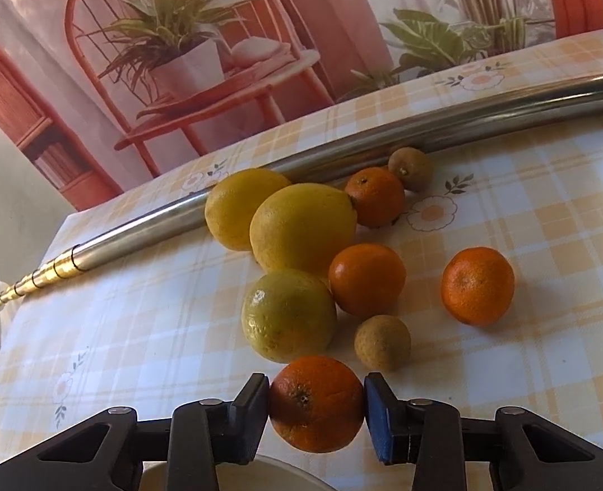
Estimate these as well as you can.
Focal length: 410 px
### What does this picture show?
It shows a black two-fingered gripper at a table with assorted fruit on a checked cloth.

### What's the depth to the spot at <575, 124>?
approximately 0.234m

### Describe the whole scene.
Several pieces of fruit, in yellow, green, orange and brown, lie on a checked tablecloth with flower designs. A black gripper is in the foreground, and a shiny metal pole lies across the table behind the fruit. Further back is a picture of a red chair with a potted plant on it.

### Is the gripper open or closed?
It is closed around an orange fruit.

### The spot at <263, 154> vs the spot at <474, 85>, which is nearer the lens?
the spot at <474, 85>

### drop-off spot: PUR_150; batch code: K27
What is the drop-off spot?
PUR_150

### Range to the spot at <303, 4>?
approximately 0.588m

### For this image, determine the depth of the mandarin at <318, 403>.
approximately 0.117m

